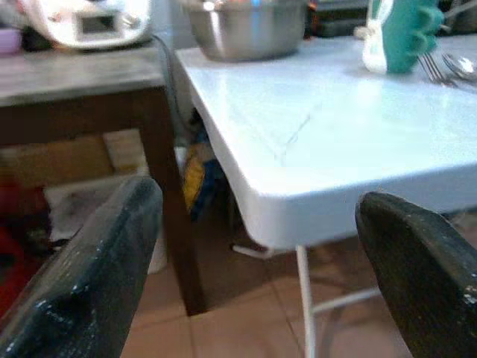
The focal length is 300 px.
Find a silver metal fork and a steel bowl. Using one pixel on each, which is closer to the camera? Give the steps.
Silver metal fork: pixel (436, 76), depth ≈ 39.2 cm
Steel bowl: pixel (232, 30), depth ≈ 55.2 cm
Depths: 39.2 < 55.2
Answer: silver metal fork
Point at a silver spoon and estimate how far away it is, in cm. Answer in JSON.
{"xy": [459, 65], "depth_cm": 39.4}
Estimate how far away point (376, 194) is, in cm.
9.6
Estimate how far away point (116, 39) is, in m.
0.802
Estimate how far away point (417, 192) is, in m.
0.226
